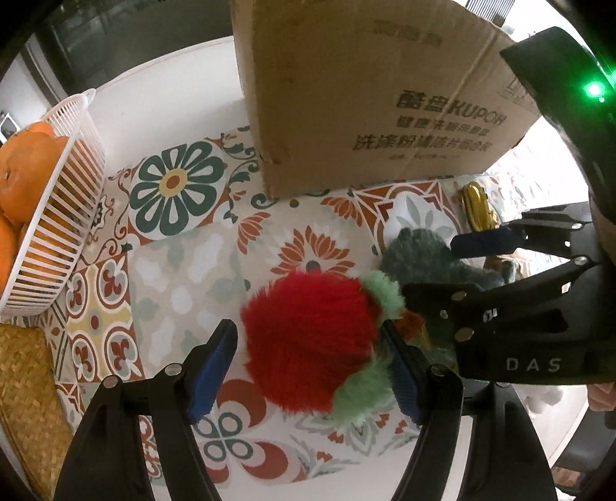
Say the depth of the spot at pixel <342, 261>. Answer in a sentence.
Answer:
The depth is 0.159 metres.
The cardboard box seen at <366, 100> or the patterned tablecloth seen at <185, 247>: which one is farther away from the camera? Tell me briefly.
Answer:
Farther: the patterned tablecloth
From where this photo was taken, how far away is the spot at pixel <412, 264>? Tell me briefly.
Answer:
Close to 0.149 metres.
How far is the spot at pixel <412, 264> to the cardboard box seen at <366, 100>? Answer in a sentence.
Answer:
That's roughly 0.107 metres.
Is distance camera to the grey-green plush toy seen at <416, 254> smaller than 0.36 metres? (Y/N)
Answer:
Y.
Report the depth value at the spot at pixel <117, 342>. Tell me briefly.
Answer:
0.131 metres or so.
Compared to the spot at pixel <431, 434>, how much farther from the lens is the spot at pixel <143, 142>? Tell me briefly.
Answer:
Roughly 0.134 metres.
